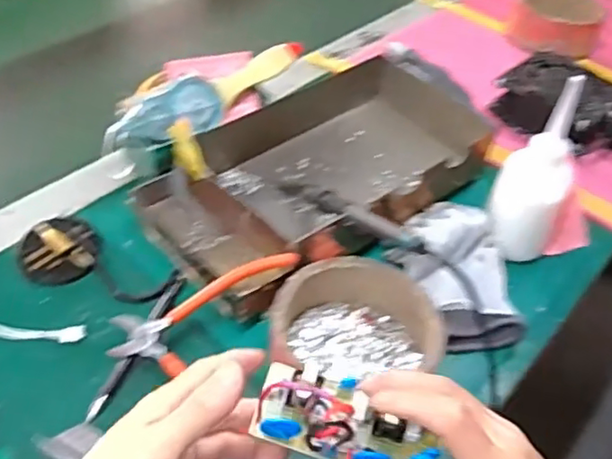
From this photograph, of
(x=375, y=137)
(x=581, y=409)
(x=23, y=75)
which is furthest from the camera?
(x=581, y=409)

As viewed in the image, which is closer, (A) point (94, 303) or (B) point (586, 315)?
(A) point (94, 303)

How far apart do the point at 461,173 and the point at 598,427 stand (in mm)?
905

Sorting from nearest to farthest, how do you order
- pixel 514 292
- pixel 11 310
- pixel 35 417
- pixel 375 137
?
pixel 35 417 → pixel 11 310 → pixel 514 292 → pixel 375 137

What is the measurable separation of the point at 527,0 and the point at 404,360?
60.7cm

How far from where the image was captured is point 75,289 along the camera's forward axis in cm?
51.2

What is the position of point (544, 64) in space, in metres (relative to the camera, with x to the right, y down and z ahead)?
(0.288, -0.199, 0.741)

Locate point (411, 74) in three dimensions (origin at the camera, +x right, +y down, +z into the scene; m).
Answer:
(0.116, -0.170, 0.676)

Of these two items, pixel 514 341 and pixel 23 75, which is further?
pixel 23 75

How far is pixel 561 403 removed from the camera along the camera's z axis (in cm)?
140.7

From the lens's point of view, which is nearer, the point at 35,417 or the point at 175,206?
the point at 35,417

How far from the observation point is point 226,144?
640mm

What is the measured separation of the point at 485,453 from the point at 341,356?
22.4 centimetres

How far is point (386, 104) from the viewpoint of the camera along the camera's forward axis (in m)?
0.698

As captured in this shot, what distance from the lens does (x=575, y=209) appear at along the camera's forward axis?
0.547 metres

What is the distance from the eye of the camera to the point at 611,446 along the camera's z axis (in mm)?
1209

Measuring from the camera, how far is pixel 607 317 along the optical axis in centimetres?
162.7

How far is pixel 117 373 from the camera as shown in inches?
18.07

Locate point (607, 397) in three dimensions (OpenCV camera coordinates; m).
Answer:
(0.653, 0.364, 1.336)

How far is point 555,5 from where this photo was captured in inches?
33.13

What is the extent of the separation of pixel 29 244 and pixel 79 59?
1.268 ft

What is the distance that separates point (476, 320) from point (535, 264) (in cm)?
15.4

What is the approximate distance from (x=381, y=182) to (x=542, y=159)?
16.1 centimetres
